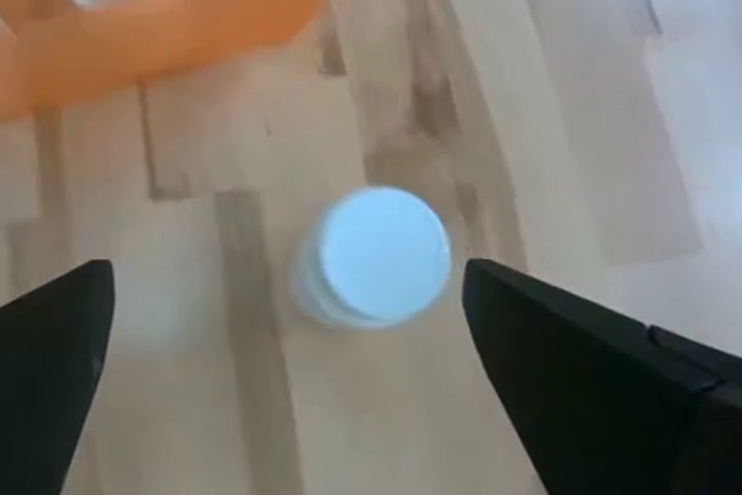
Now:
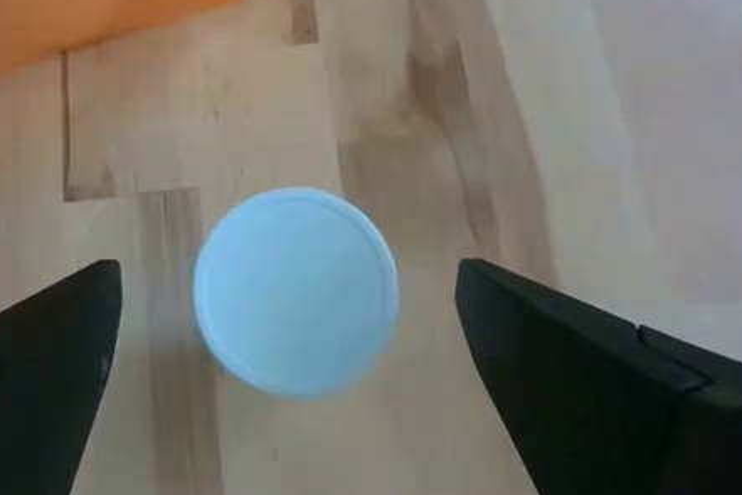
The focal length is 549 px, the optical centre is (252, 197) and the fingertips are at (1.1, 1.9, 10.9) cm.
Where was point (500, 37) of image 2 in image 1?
[478, 73]
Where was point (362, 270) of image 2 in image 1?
[423, 255]
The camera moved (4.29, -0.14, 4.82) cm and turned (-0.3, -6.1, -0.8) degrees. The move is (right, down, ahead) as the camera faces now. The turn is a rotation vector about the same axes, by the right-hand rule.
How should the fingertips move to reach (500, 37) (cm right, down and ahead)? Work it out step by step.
Match in image 1: (478, 73)
Lens distortion: small
Without the rotation = (478, 73) rotated by (0.3, 6.1, 0.8) degrees = (552, 67)
Parallax in x = 552 − 500 = 52 px
Pixels from centre = 552 − 252 = 300 px
Depth = (focal length × move right − pixels from centre × move ahead) ÷ parallax = (549 × 4.29 − 300 × 4.82) ÷ 52 = (2355.21 − 1446) ÷ 52 = 909.21 ÷ 52 = 17.5 cm
Right of the camera = (x − centre x) × depth ÷ focal length = (500 − 252) × 17.5 ÷ 549 = 7.9 cm
Down from the camera = (y − centre y) × depth ÷ focal length = (37 − 197) × 17.5 ÷ 549 = -5.1 cm
From the fingertips = (right, down, depth) − fingertips = (7.9, -5.1, 17.5) − (1.1, 1.9, 10.9) = (6.8, -7.0, 6.6) cm
Between the fingers? no
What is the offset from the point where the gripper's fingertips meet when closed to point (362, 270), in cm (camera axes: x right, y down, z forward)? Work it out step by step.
Match in image 1: (423, 255)
Lens distortion: small
Without the rotation = (423, 255) rotated by (0.3, 6.1, 0.8) degrees = (489, 257)
Parallax in x = 489 − 362 = 127 px
Pixels from centre = 489 − 252 = 237 px
Depth = (focal length × move right − pixels from centre × move ahead) ÷ parallax = (549 × 4.29 − 237 × 4.82) ÷ 127 = (2355.21 − 1142.34) ÷ 127 = 1212.87 ÷ 127 = 9.6 cm
Right of the camera = (x − centre x) × depth ÷ focal length = (362 − 252) × 9.6 ÷ 549 = 1.9 cm
Down from the camera = (y − centre y) × depth ÷ focal length = (270 − 197) × 9.6 ÷ 549 = 1.3 cm
From the fingertips = (right, down, depth) − fingertips = (1.9, 1.3, 9.6) − (1.1, 1.9, 10.9) = (0.8, -0.6, -1.3) cm
Between the fingers? yes
